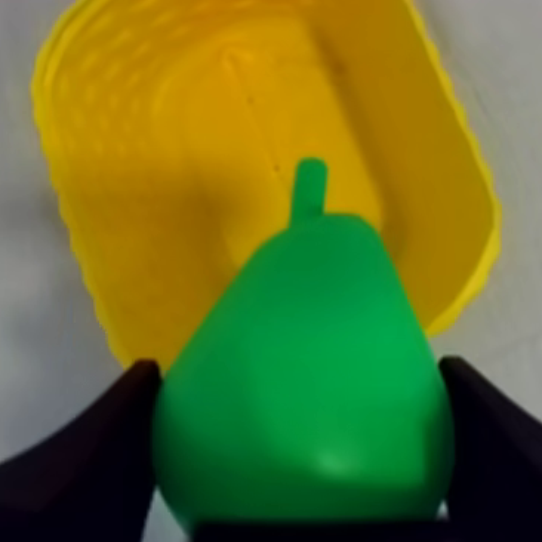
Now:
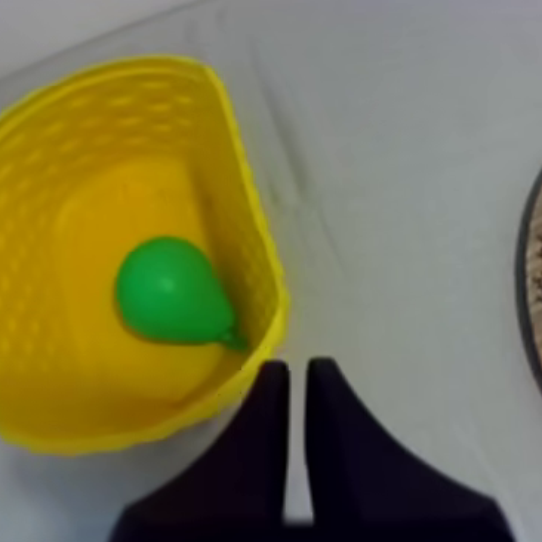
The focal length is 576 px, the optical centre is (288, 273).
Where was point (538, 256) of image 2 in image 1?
out of view
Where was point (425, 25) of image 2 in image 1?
out of view
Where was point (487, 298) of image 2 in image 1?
out of view
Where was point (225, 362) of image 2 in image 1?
hidden
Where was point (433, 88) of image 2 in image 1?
out of view
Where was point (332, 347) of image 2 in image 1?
hidden
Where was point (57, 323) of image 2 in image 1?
[172, 230]
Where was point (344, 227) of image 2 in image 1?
[495, 94]
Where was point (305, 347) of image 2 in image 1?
hidden
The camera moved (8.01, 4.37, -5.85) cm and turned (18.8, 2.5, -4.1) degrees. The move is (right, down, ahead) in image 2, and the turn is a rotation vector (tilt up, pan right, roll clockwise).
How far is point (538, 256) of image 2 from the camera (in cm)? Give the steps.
Match in image 1: out of view, so can't triangulate
Depth by eye ≈ 38.5 cm
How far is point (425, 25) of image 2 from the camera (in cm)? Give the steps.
Match in image 1: out of view, so can't triangulate
Depth by eye ≈ 46.2 cm
